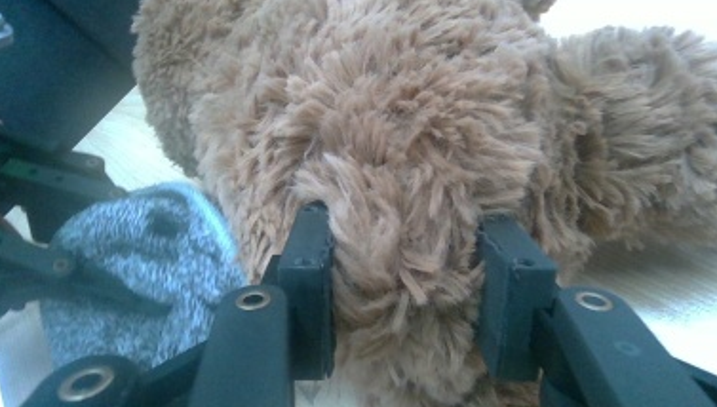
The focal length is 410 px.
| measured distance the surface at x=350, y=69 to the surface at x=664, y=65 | 8.8 cm |
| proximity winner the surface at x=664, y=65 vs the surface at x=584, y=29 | The surface at x=664, y=65 |
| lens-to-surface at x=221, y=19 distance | 14.9 cm |
